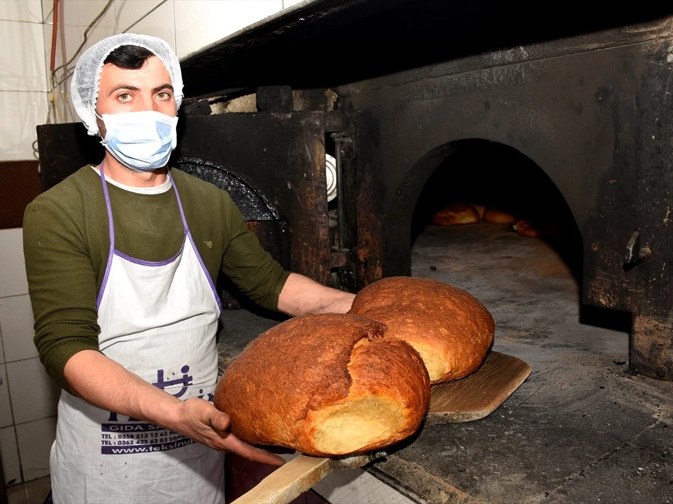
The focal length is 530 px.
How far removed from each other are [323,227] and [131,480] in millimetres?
1050

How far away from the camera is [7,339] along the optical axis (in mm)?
3665

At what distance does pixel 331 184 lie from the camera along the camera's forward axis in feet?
6.89

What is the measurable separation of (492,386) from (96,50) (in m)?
1.38

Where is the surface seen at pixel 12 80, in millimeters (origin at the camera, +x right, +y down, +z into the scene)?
(-2172, -1149, 3542)

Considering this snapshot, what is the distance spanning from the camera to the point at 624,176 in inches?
51.7

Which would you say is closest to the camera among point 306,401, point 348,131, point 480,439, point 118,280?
point 306,401

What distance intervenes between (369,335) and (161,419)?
46 cm

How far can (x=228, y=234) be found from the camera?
5.76 feet

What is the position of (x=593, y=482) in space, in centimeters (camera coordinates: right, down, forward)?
(47, 42, 98)

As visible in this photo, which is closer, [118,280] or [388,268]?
[118,280]

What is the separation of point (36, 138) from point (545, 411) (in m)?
3.66

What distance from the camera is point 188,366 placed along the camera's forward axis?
1629 millimetres

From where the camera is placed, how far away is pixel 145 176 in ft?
5.17

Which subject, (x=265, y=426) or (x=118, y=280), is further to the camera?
(x=118, y=280)

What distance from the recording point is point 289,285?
5.80 ft

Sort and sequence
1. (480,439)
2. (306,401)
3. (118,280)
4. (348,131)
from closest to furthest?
(306,401)
(480,439)
(118,280)
(348,131)

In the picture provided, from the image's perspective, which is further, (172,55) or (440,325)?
(172,55)

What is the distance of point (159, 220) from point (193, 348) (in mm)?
401

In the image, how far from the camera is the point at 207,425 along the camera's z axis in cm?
101

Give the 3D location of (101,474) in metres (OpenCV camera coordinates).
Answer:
(-0.70, 0.66, 1.58)

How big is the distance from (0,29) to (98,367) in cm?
330

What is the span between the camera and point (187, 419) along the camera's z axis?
1.03 meters
